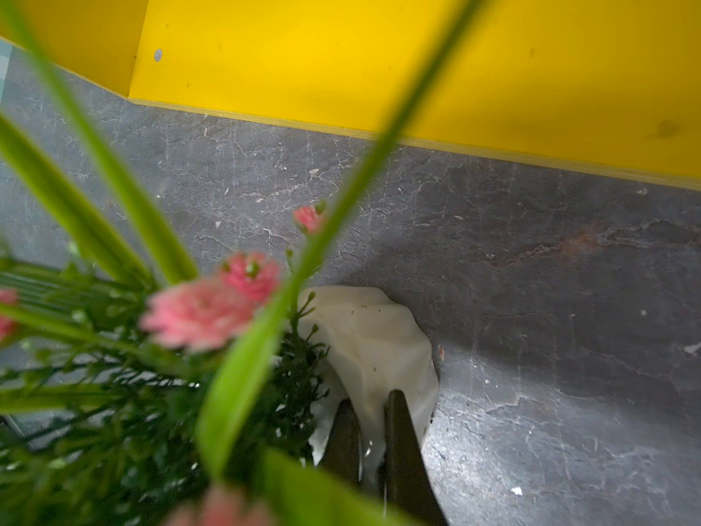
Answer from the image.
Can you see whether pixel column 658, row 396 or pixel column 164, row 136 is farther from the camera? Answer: Pixel column 164, row 136 is further.
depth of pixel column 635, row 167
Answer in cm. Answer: Roughly 11.5 cm from the viewpoint.
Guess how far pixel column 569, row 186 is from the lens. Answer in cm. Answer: About 13.2 cm.
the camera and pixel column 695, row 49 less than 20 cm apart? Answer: Yes
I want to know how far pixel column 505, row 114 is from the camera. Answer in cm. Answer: Approximately 13.6 cm.
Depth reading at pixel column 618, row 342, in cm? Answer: Close to 12.3 cm.
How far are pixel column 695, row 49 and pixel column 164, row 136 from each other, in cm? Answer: I get 33.4 cm.
